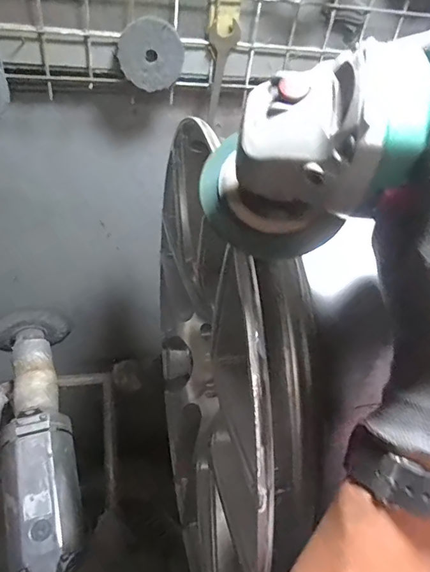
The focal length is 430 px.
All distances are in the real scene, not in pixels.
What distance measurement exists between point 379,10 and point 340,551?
63.6 cm

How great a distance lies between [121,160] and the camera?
710mm

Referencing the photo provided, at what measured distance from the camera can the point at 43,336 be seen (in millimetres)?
711

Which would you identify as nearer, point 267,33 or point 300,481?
point 300,481

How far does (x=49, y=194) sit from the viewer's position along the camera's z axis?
2.315 feet

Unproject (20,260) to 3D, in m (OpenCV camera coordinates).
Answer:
(-0.353, -0.046, 0.781)

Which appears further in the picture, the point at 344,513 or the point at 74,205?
the point at 74,205

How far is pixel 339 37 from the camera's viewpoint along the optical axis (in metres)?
0.60

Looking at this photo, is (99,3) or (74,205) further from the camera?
(74,205)

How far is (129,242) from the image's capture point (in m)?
0.78

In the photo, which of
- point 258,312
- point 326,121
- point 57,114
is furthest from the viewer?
point 57,114

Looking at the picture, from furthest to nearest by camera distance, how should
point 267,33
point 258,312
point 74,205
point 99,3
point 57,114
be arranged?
point 74,205 > point 57,114 > point 267,33 > point 99,3 > point 258,312

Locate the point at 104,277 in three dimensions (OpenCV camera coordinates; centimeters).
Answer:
(-21.6, -1.7, 83.9)

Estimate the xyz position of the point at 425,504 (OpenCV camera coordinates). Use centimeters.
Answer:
(9.6, 10.0, 19.5)

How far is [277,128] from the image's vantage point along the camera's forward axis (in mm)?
210

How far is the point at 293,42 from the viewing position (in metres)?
0.58

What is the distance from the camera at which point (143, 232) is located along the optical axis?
78.3 cm

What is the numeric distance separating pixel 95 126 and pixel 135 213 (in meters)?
0.16

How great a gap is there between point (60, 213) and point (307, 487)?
24.14 inches

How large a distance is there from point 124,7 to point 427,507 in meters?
0.59

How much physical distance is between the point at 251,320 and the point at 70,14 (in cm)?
47.7

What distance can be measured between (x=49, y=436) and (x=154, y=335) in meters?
0.40

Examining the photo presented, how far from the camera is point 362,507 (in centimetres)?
20.8
